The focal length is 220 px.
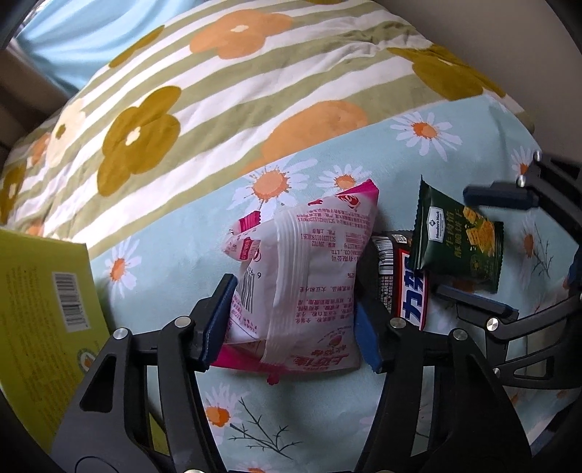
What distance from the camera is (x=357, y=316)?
9.0 centimetres

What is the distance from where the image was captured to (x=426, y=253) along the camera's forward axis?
10.2 cm

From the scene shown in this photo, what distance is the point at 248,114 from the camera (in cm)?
37.5

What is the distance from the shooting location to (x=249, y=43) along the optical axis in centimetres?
42.5

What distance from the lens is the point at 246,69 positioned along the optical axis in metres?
0.41

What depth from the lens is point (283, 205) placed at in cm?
14.3

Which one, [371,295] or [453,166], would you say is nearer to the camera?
[371,295]

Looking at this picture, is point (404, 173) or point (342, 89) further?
point (342, 89)

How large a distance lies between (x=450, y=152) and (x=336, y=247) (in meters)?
0.13

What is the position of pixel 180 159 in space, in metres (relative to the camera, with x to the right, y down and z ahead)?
(-0.206, -0.116, 0.371)

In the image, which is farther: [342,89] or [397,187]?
[342,89]

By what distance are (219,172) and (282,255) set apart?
0.30 meters

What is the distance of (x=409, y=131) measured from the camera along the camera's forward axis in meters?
0.15

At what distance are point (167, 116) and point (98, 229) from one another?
0.29 meters

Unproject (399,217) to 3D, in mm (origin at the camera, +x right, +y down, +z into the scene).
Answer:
(69, -3, 130)

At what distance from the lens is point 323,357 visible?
0.09 m

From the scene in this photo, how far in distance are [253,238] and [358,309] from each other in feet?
0.18

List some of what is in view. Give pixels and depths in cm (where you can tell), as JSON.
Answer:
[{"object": "striped quilt", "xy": [255, 91], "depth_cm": 39.1}, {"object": "dark chocolate bar", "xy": [413, 291], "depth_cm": 10.4}, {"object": "yellow-green box", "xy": [36, 309]}, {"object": "daisy-print cloth", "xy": [182, 255], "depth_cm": 14.2}]
